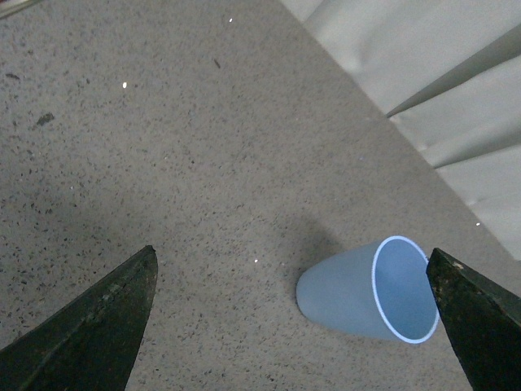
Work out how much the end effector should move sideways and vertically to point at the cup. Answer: The gripper is lined up with the cup once it moves 2.6 inches to the right and 3.9 inches down.
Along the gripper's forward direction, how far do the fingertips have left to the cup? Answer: For the fingertips to be even with the cup, the arm must advance 3.2 inches.
